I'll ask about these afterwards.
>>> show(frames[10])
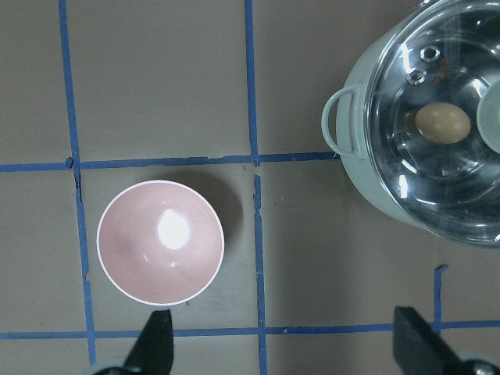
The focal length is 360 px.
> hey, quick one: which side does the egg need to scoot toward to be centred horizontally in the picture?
Left
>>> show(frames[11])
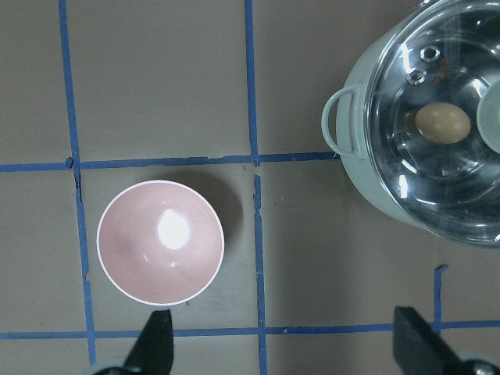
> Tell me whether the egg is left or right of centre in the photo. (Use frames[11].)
Right
